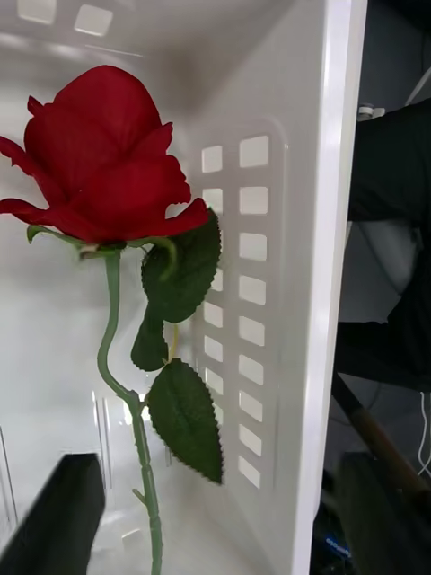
Checking: how far is the spot at pixel (210, 470) from my camera right now, in metres? Just the number.

0.161

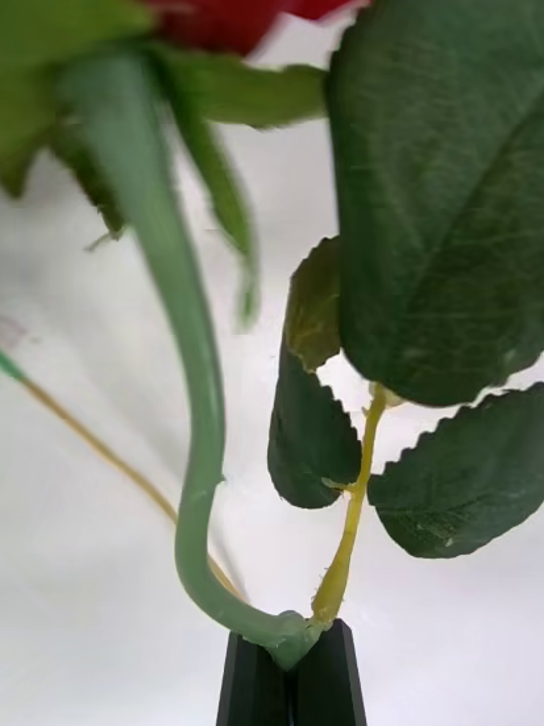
Checking: how far is the spot at pixel (181, 630) from my camera right now, in metres? Just the number.

0.218

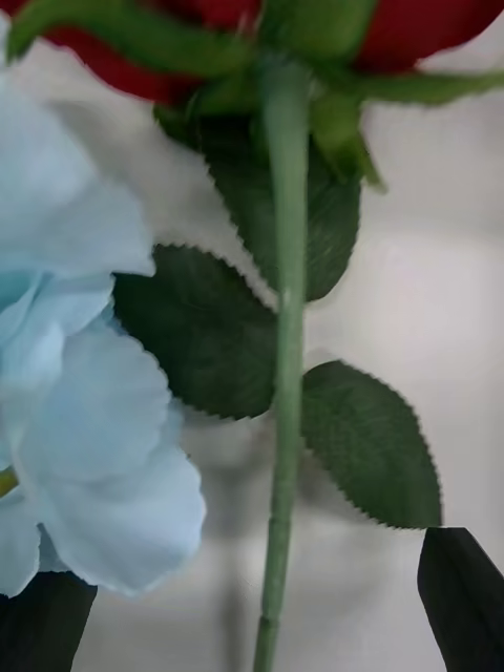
Checking: how far is the spot at pixel (256, 196) from my camera right now, in metres? Just the number.

0.088

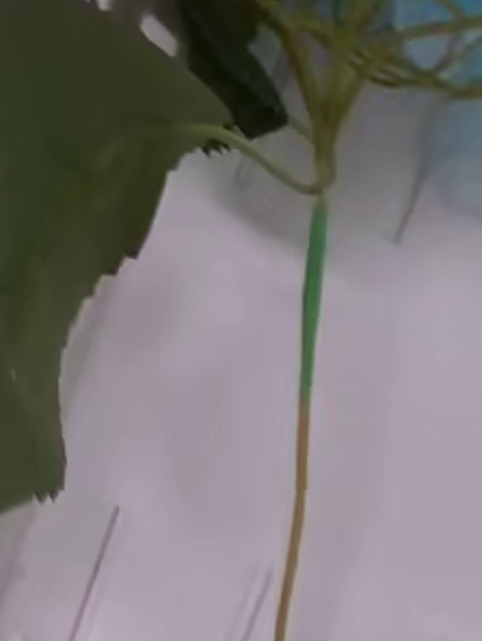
Checking: how far is the spot at pixel (320, 367) from my camera right now, in metres? Just the number.

0.249

